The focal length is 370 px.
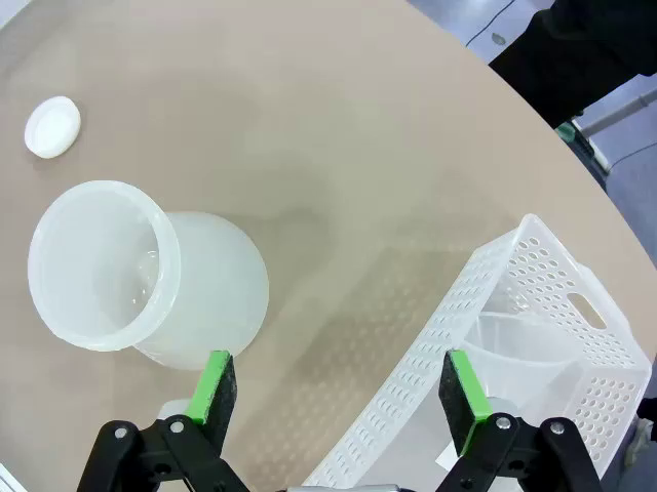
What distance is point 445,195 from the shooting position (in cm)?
28.9

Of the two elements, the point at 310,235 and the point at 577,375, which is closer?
the point at 310,235

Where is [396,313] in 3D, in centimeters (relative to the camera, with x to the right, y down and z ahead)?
(4.9, 4.5, 27.0)

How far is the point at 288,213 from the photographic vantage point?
0.869 ft

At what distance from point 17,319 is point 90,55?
23.4 cm

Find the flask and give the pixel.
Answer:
(144,278)

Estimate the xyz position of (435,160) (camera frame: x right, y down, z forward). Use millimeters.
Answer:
(87, -75, 292)

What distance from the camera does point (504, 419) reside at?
3.46 inches

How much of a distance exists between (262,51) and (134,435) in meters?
0.292

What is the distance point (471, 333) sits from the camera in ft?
0.917

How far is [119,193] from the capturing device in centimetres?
8.9

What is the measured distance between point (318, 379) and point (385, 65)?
0.867 feet

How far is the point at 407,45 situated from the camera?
303 mm

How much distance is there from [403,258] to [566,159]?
0.220m

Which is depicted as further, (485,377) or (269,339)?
(485,377)

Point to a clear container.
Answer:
[523,349]

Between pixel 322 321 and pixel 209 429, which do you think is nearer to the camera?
pixel 209 429

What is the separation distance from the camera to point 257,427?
242mm

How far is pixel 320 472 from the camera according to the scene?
0.231 meters
